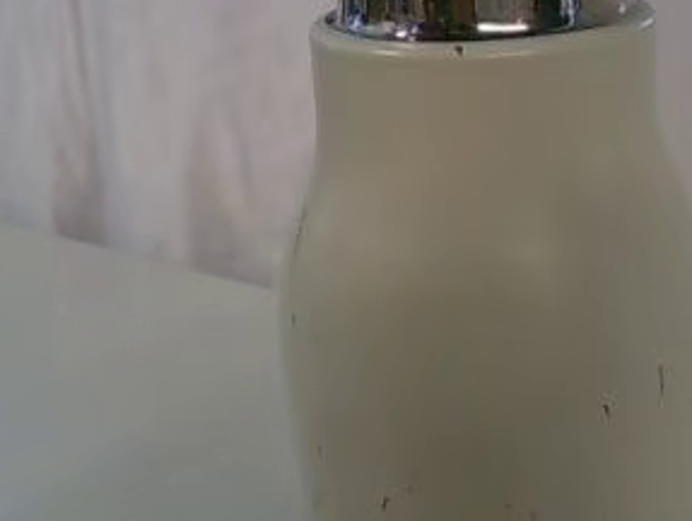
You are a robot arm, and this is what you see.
Which is the closer of the two, pixel (x=688, y=155) or the thermos at (x=502, y=382)? Answer: the thermos at (x=502, y=382)
is pixel (x=664, y=447) nearer to camera compared to pixel (x=208, y=486)
Reply YES or NO. Answer: YES
Along the optical axis, what's the offset from pixel (x=307, y=411) to pixel (x=83, y=22)? Give it in centimetres. Answer: about 56.5 cm
Can you see whether pixel (x=232, y=365) or pixel (x=280, y=114) is farther from the camera? Answer: pixel (x=280, y=114)
how far apart pixel (x=664, y=447) and the thermos at (x=502, y=382)
Give it in centimetres. Answer: about 2.9 cm
Tell me the distance between pixel (x=280, y=114) and pixel (x=232, y=365). Give it in centimetres. Answer: about 19.0 cm
